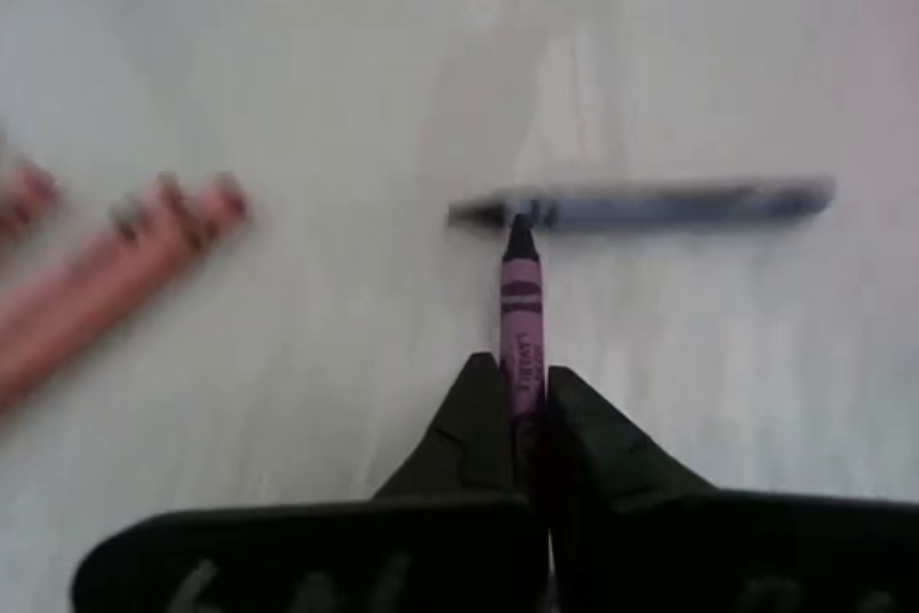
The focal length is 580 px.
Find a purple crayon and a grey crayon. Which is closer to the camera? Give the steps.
Purple crayon: pixel (520, 293), depth: about 11.4 cm
Grey crayon: pixel (761, 202), depth: about 13.7 cm
Compare the depths: 11.4 < 13.7
Closer to the camera: purple crayon
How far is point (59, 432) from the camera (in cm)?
10.6
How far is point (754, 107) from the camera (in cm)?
14.7
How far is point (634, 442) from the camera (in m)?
0.073
